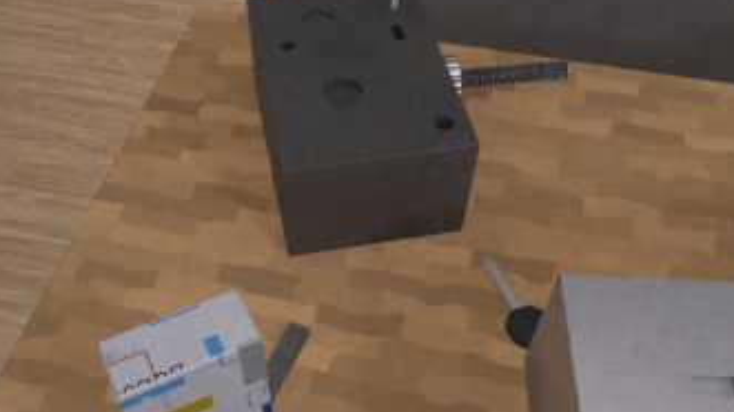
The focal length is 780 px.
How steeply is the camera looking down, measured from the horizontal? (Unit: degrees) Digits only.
50

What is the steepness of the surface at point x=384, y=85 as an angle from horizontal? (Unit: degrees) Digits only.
0

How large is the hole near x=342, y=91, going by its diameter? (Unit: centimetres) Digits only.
2.0

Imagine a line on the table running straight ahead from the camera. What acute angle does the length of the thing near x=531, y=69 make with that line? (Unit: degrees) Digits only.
79

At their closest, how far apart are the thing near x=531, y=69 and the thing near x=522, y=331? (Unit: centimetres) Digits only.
11.0

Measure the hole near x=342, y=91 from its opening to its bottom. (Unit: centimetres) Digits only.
0.5

